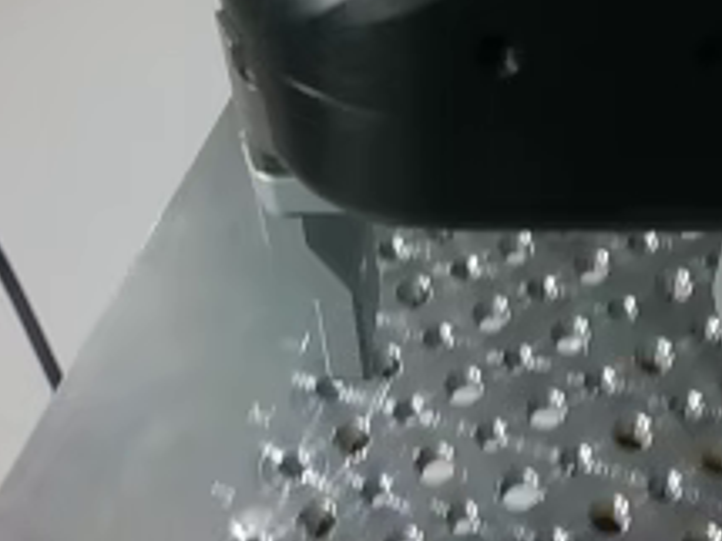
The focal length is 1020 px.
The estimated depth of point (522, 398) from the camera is 0.231 meters.
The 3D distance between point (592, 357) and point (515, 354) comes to 0.018 meters.
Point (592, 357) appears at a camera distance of 0.233 meters.
